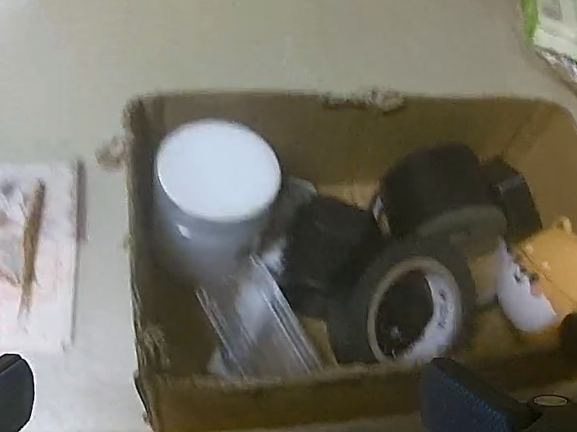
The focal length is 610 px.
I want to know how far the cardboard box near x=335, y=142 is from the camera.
29.7cm
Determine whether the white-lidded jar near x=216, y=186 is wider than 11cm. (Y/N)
N
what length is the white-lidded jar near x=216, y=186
7.1cm
